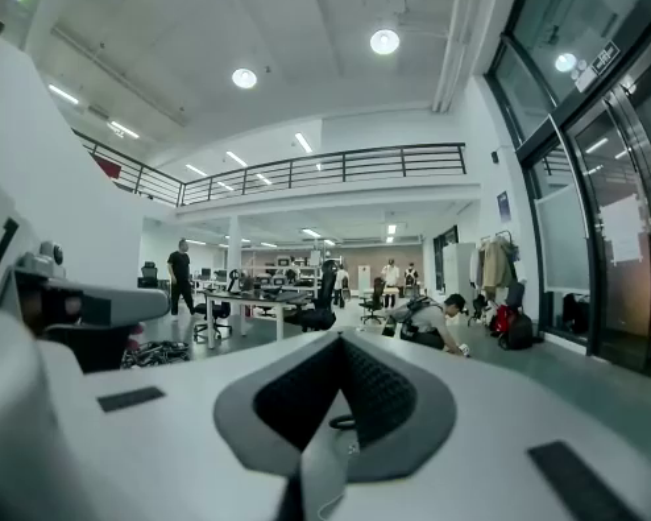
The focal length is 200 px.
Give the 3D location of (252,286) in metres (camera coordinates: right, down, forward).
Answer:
(-1.013, 0.378, 2.690)

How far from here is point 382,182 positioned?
3649mm

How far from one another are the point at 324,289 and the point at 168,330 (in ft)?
10.051

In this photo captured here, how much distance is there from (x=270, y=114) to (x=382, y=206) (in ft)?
13.352

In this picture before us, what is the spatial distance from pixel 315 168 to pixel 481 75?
166.98 inches

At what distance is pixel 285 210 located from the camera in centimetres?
432.7

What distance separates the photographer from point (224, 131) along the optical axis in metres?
5.028

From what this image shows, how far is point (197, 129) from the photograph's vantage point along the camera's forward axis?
5.236 metres

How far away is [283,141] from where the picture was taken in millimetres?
6258

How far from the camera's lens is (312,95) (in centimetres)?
411.1

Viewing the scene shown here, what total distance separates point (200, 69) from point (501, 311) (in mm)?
8085

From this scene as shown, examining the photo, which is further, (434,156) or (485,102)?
(434,156)

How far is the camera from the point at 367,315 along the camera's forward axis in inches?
212.20

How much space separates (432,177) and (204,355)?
15.836ft

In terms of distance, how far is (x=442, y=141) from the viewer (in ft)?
11.768

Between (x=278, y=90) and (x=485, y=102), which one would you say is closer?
(x=485, y=102)

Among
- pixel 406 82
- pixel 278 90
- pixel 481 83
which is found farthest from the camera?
pixel 278 90

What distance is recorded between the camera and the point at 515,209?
2.089m

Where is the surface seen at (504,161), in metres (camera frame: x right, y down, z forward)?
(2.806, -1.473, 2.147)

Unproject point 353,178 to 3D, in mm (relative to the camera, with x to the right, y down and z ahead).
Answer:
(637, -1856, 4197)

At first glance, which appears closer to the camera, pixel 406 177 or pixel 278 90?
pixel 406 177

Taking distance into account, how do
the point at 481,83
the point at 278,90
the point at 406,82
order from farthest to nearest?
the point at 278,90
the point at 406,82
the point at 481,83

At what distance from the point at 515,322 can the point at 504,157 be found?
2.469 metres
